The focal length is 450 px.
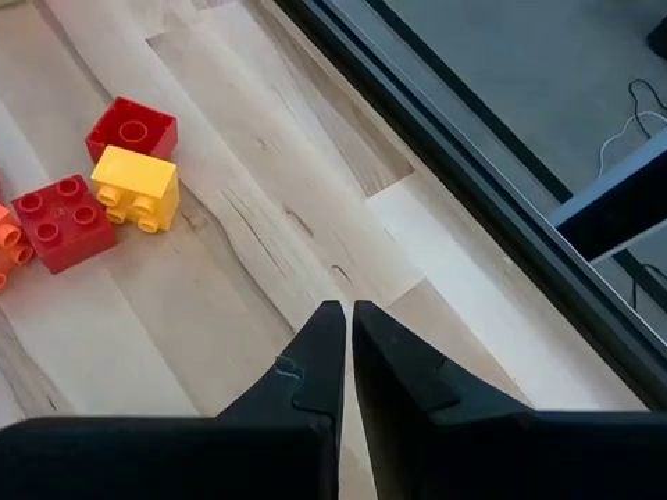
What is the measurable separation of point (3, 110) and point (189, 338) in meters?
0.159

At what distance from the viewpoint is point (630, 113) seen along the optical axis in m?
1.767

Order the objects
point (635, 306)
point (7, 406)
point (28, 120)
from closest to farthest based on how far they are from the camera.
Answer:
point (7, 406), point (28, 120), point (635, 306)

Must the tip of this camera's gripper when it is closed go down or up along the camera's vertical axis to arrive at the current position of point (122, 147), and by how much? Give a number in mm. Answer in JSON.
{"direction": "up", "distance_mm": 67}

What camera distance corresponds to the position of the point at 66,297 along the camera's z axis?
0.195m

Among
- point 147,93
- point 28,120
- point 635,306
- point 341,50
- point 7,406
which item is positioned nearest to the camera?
point 7,406

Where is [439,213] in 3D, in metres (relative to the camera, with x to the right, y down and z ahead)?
(0.061, -0.021, 0.265)

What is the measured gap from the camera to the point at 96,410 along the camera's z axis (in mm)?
180

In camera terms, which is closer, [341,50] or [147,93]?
[147,93]

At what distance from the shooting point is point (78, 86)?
24.5cm

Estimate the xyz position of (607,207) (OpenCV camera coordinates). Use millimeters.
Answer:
(629, -97, 1059)

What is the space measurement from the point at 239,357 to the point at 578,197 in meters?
1.146

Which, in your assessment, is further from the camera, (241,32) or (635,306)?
(635,306)

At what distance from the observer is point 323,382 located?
67mm

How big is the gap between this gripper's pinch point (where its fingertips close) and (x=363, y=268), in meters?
0.128

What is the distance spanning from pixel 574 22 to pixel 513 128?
2.649 ft

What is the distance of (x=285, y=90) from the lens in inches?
10.97

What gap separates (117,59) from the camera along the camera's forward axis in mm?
260

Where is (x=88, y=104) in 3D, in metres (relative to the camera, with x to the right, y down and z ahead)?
(-0.135, -0.080, 0.241)

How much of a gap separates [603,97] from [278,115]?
1.918 m

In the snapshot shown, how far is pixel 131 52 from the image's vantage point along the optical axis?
0.868 ft

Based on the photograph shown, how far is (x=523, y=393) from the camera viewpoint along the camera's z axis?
0.228 m

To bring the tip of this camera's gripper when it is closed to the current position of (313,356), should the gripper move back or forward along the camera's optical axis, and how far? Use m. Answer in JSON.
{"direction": "back", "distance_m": 0.034}

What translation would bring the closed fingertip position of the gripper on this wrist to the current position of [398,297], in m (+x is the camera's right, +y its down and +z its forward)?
(0.027, 0.007, 0.125)

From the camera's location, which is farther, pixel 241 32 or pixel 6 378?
pixel 241 32

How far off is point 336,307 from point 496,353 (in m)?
0.162

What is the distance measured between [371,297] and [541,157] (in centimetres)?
151.2
